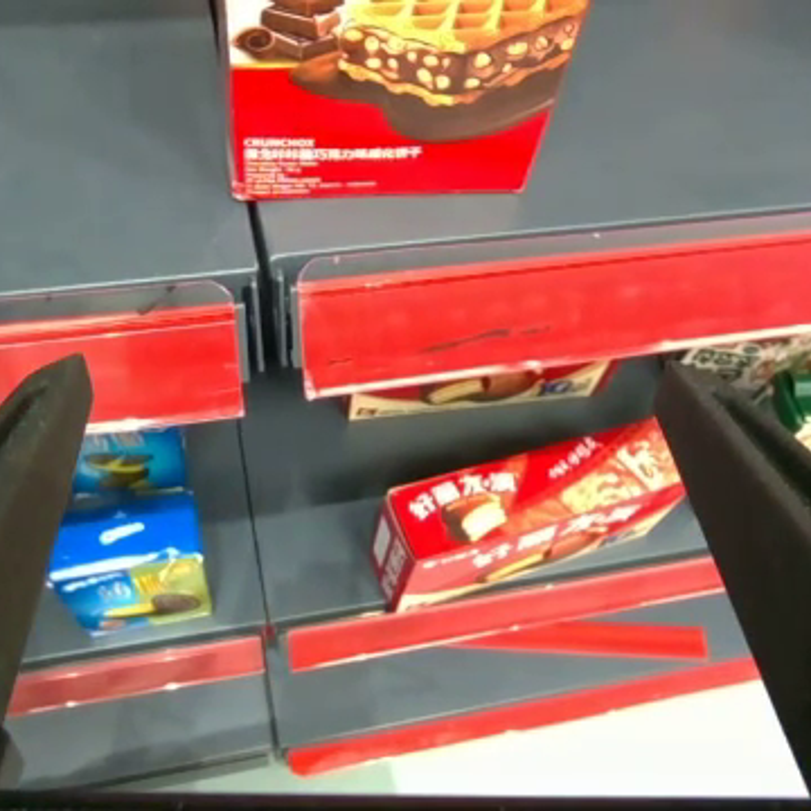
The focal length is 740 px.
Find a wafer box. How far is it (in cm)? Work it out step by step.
Position in the image: (390, 91)
Edge pixels: (228, 100), (555, 100)
Apparent size = 555 - 228 = 327 px
Actual size ≈ 9.9 cm
Distance = focal length × actual size / apparent size = 740 × 9.9 / 327 = 22.4 cm
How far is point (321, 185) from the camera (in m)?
0.24
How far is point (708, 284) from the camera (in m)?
0.26
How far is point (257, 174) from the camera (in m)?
0.23
